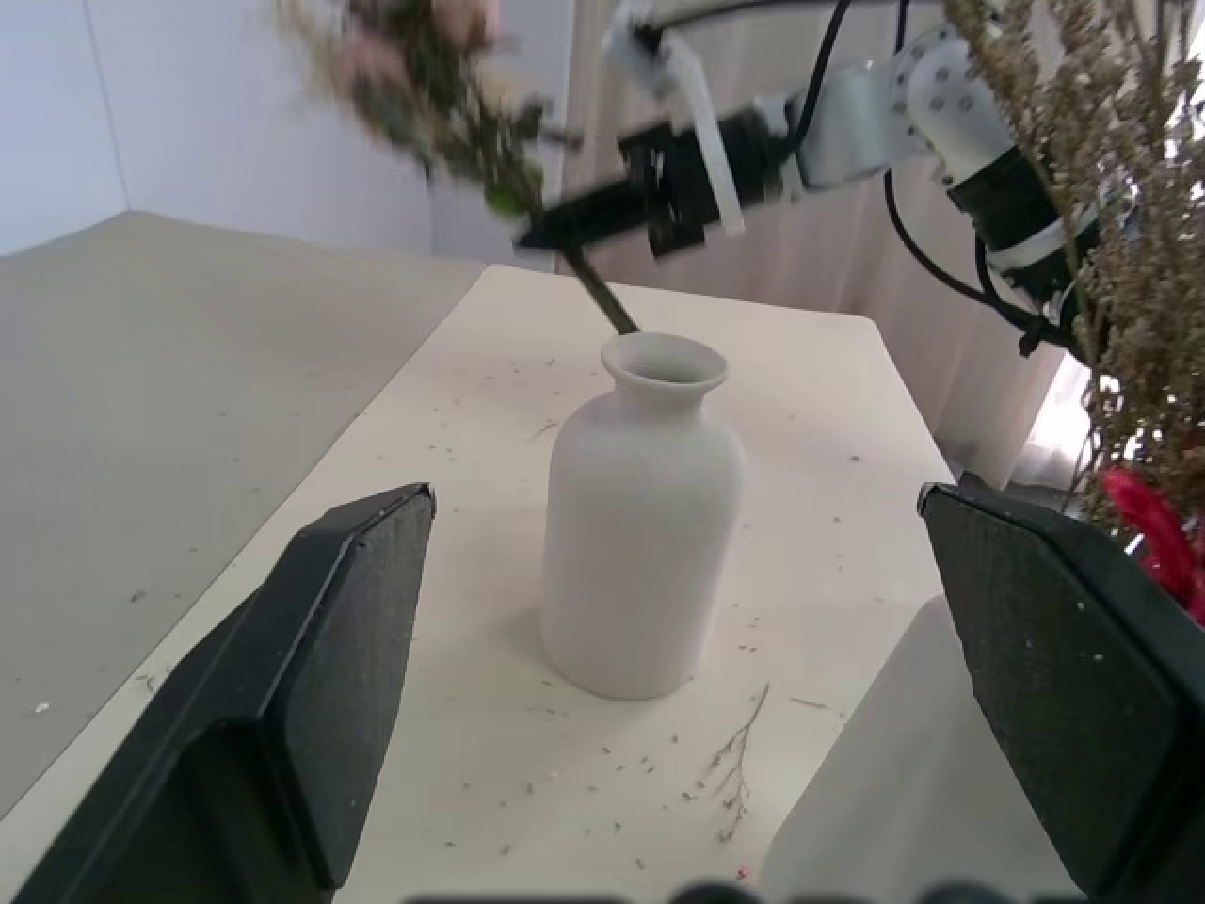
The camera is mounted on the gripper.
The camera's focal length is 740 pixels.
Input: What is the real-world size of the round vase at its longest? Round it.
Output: About 15cm.
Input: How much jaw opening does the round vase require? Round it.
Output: About 7cm.
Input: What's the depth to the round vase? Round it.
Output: About 26cm.
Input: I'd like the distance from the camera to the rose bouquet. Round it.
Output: About 33cm.
